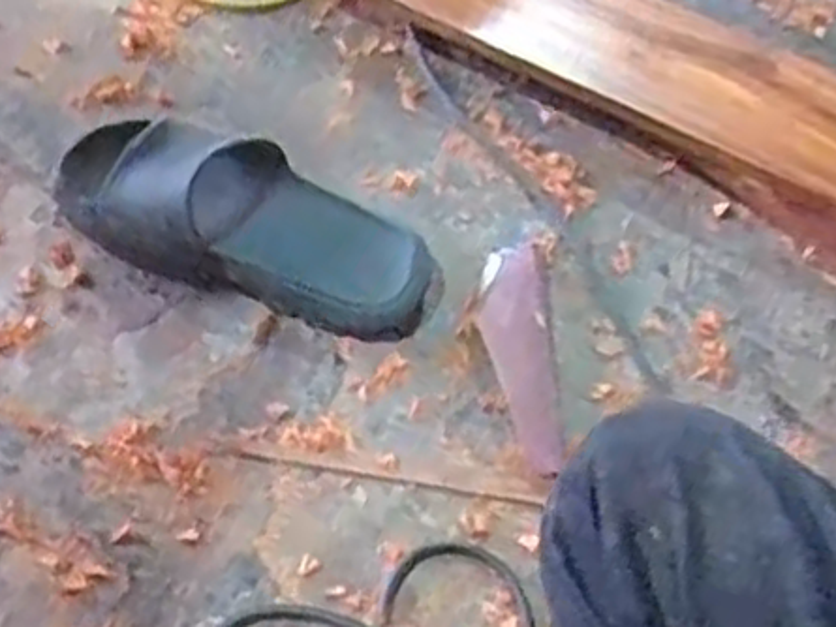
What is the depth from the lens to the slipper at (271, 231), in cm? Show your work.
Edge pixels: (61, 158), (442, 285)
Actual size parallel to the image plane: about 25.5 cm
Apparent size = sqrt((442 - 61)^2 + (285 - 158)^2) = 402 px
Focal length: about 1160 px
Distance = focal length * actual size / apparent size = 1160 * 25.5 / 402 = 73.6 cm
